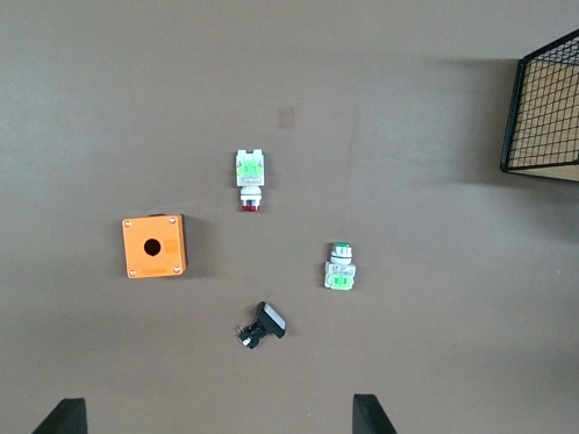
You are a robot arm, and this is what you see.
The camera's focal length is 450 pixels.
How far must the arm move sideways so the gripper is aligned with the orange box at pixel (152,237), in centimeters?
Something like 11.7 centimeters left.
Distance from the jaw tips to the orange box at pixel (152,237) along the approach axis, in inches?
16.5 inches more.
